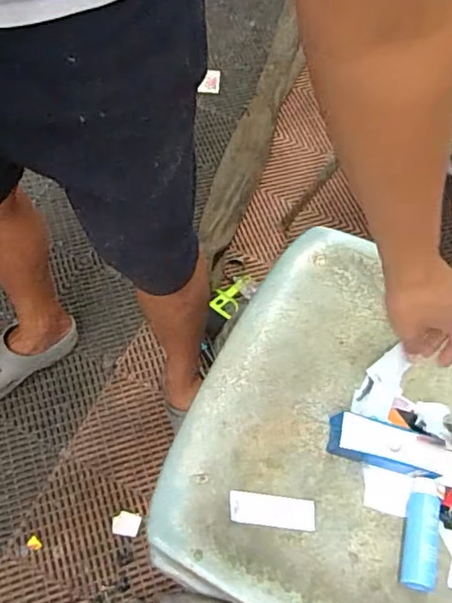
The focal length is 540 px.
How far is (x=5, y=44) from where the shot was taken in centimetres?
47.2

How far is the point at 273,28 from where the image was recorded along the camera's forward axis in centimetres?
171.1

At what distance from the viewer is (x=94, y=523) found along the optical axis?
3.267 feet

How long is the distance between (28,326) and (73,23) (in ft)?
2.252

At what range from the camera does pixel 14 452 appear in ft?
3.415

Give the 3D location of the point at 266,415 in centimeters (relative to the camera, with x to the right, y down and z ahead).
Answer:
(4.4, 12.6, 60.0)

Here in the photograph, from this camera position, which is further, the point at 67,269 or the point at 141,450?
the point at 67,269

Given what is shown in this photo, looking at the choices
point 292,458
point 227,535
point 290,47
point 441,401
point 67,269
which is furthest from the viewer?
point 290,47

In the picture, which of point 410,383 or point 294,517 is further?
point 410,383

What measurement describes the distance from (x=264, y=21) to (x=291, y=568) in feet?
5.344

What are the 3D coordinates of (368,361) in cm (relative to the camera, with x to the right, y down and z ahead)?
(17.0, 7.2, 65.7)

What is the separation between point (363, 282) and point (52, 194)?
90.9 cm

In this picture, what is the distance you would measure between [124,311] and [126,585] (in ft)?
1.815

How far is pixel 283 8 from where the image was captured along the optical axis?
68.44 inches

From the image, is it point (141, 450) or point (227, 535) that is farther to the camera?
point (141, 450)

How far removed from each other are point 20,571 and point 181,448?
0.590 metres

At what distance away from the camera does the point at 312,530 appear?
56.0cm

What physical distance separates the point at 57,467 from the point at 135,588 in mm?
268

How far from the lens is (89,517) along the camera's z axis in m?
0.999

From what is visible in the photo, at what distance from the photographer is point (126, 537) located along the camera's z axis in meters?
0.983

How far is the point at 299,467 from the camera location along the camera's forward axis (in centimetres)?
58.8

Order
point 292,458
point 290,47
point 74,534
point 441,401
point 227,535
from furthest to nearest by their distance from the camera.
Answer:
point 290,47 > point 74,534 > point 441,401 > point 292,458 > point 227,535

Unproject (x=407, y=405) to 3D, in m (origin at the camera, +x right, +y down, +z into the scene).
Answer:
(0.210, 0.122, 0.640)
